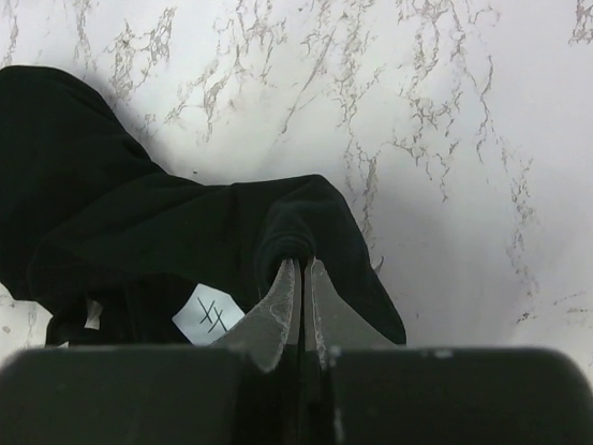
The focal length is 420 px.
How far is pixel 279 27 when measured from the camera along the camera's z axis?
0.321 metres

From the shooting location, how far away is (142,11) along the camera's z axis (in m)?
0.375

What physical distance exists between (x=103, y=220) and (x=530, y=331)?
28.9 centimetres

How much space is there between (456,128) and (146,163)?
0.771 feet

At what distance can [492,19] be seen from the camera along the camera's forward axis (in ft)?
0.863

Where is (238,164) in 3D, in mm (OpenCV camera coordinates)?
(-45, -45, 328)

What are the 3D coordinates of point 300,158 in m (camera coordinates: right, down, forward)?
(0.003, -0.048, 0.308)

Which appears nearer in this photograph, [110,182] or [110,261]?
[110,261]

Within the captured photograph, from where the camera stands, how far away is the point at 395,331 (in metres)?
0.261

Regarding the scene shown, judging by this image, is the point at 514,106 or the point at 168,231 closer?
the point at 514,106

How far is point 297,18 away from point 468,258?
21.6 cm

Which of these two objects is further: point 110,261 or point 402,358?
point 110,261

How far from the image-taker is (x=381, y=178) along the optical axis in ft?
0.935

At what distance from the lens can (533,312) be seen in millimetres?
246

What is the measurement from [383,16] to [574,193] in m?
0.172

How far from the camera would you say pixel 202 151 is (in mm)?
341

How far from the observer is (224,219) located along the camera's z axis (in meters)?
0.289
